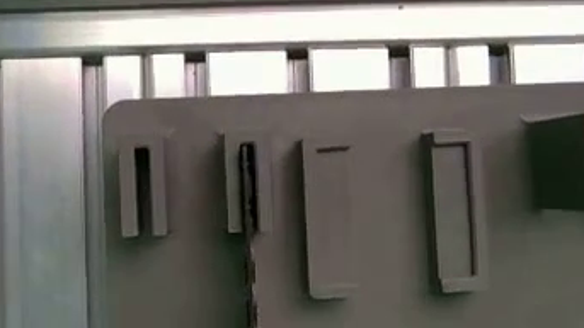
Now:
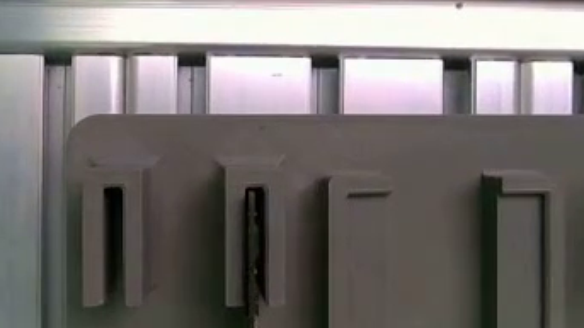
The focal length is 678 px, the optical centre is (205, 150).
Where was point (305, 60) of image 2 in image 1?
[282, 53]
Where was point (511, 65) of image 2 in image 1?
[440, 50]
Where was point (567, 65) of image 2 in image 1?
[484, 48]
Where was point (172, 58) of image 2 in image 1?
[180, 56]
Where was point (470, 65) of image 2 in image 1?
[409, 51]
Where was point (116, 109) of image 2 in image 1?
[138, 96]
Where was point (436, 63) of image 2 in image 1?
[383, 51]
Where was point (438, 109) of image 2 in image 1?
[386, 85]
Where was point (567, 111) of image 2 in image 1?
[485, 83]
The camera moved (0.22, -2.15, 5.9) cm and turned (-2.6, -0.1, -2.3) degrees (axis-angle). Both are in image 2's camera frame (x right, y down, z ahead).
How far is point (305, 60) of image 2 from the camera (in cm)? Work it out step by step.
In image 1: (282, 53)
Lens distortion: small
With the camera's turn undone = (282, 53) rotated by (2.6, 0.1, 2.3) degrees = (288, 25)
Parallax in y = 25 - 60 = -35 px
Pixels from centre = 25 - 150 = -125 px
Depth = (focal length × move down - pixels from centre × move ahead) / parallax = (678 × (-2.15) - (-125) × 5.9) / (-35) = (-1457.7 - (-737.5)) / (-35) = -720.2 / (-35) = 20.6 cm
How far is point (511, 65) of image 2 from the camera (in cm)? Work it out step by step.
In image 1: (440, 50)
Lens distortion: small
With the camera's turn undone = (440, 50) rotated by (2.6, 0.1, 2.3) degrees = (448, 28)
Parallax in x = 448 - 511 = -63 px
Pixels from centre = 448 - 205 = 243 px
Depth = (focal length × move right - pixels from centre × move ahead) / parallax = (678 × 0.22 - 243 × 5.9) / (-63) = (149.16 - 1433.7) / (-63) = -1284.54 / (-63) = 20.4 cm
